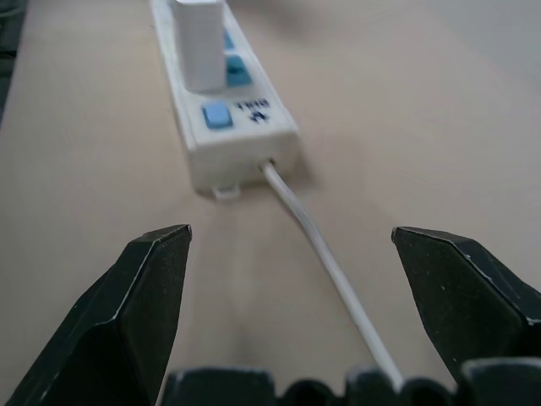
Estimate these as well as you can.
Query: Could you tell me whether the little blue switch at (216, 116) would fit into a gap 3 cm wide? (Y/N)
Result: Y
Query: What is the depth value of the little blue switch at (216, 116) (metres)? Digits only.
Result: 0.172
